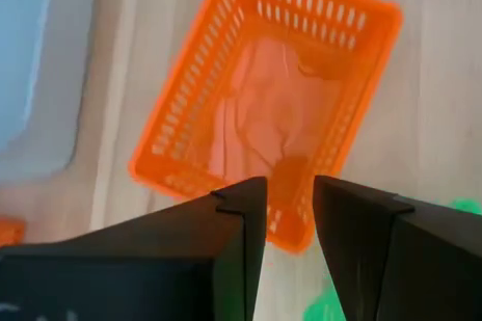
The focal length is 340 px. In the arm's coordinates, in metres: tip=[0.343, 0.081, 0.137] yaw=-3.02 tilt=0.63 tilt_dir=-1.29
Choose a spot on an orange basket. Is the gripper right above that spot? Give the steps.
Orange basket: pixel (262, 106)
Going straight down, the gripper lands at: (297, 214)
Error right in the image: about -0.024 m
Error up in the image: about 0.078 m
Image right, in the arm's axes = (cos(yaw), sin(yaw)) = (cos(-3.02), sin(-3.02)) = (-0.993, -0.121)
Image up, in the arm's axes = (-sin(yaw), cos(yaw)) = (0.121, -0.993)
Move = error right * image right + error up * image up = -0.024 * (-0.993, -0.121) + 0.078 * (0.121, -0.993) = (0.033, -0.075) m
New position = tip + move = (0.343, 0.081) + (0.033, -0.075) = (0.376, 0.006) m
Length of the move = sqrt(0.033^2 + (-0.075)^2) = 0.082 m
Lined up (within 0.02 m)? 0.082 >= 0.02, so no
